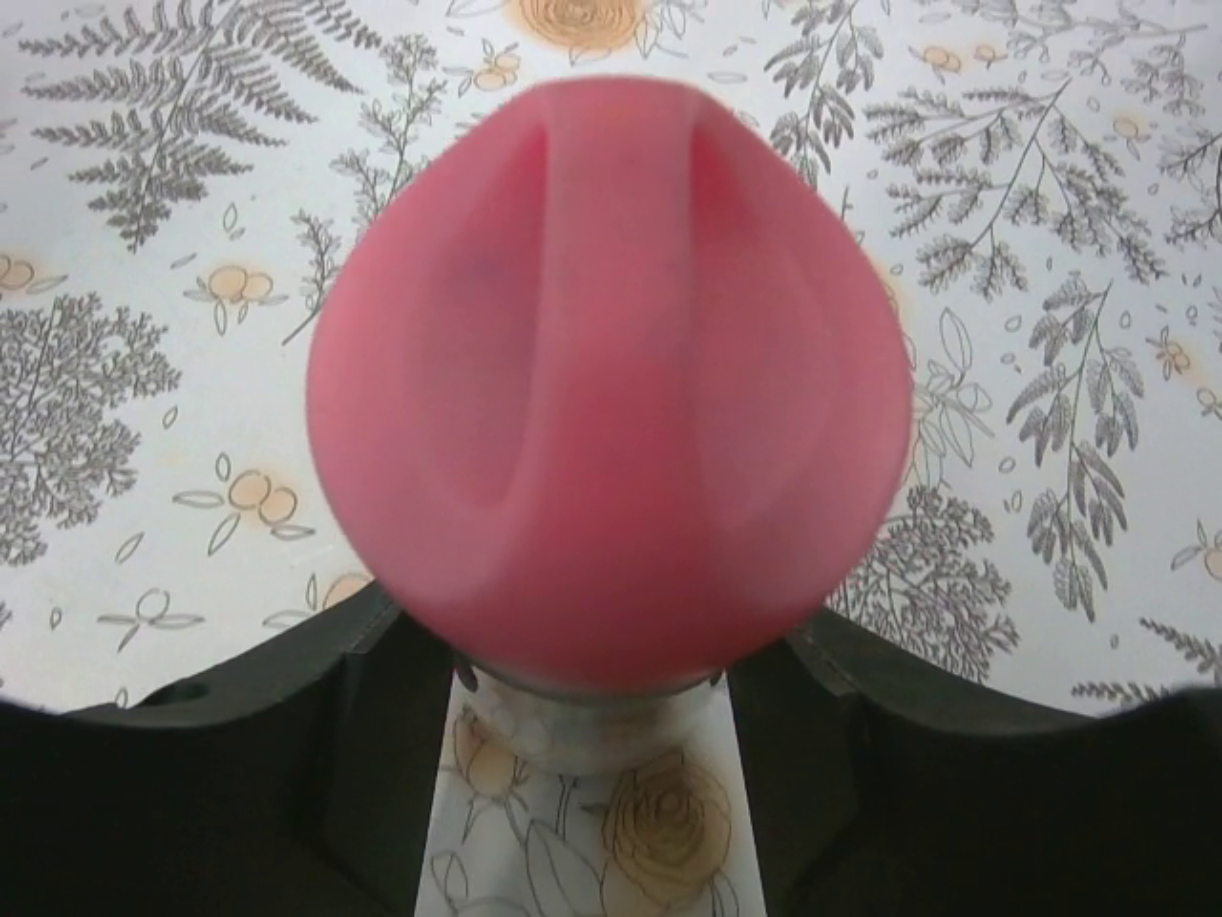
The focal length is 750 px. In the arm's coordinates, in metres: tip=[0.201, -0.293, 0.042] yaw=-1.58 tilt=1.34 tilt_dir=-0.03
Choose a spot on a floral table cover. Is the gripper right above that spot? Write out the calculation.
Floral table cover: pixel (1016, 153)
Going straight down, the gripper lands at: (578, 592)
Gap right in the picture ~ 0.144 m
Gap up in the picture ~ 0.154 m
Picture right, in the arm's axes = (cos(yaw), sin(yaw)) = (cos(-1.58), sin(-1.58)) = (-0.009, -1.000)
Picture up, in the arm's axes = (-sin(yaw), cos(yaw)) = (1.000, -0.009)
Move = gap right * picture right + gap up * picture up = 0.144 * (-0.009, -1.000) + 0.154 * (1.000, -0.009) = (0.153, -0.145) m
Goal = tip + move = (0.201, -0.293) + (0.153, -0.145) = (0.354, -0.438) m
Distance to move = sqrt(0.153**2 + (-0.145)**2) = 0.211 m
Lined up (within 0.02 m)? 0.211 >= 0.02, so no
